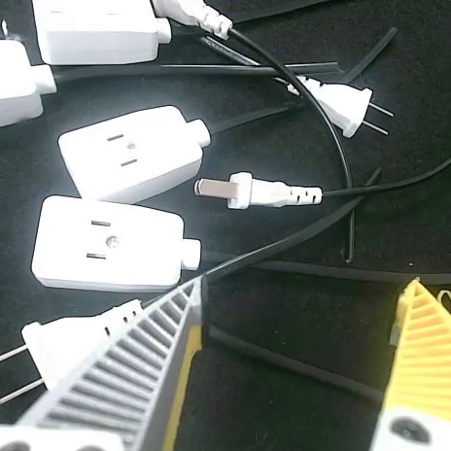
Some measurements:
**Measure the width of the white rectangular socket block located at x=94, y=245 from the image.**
30 mm

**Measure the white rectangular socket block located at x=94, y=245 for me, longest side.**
56 mm

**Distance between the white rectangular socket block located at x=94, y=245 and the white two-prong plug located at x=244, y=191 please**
58 mm

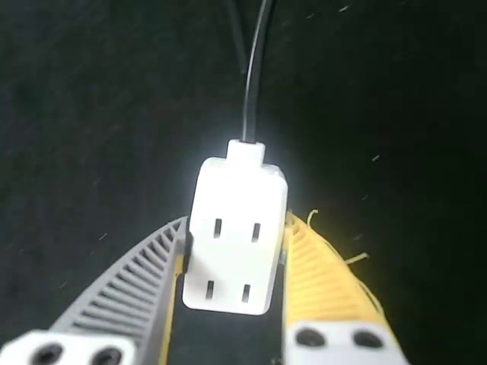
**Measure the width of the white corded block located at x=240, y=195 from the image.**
32 mm

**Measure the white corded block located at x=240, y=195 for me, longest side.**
62 mm

